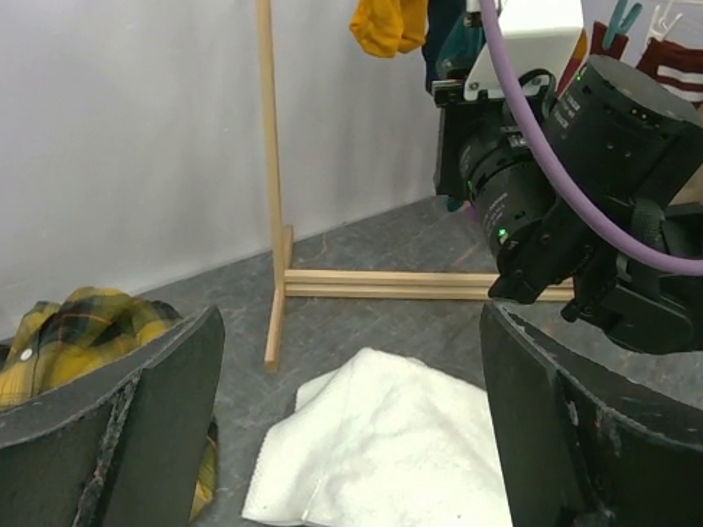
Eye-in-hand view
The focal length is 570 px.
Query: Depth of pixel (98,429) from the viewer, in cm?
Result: 7.8 centimeters
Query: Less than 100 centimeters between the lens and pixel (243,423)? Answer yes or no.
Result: yes
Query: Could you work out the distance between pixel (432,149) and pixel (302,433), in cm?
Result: 55.2 centimeters
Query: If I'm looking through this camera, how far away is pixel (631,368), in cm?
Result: 70.7 centimeters
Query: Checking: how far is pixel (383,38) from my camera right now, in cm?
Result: 48.5 centimeters
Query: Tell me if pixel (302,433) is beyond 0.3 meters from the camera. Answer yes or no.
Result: yes
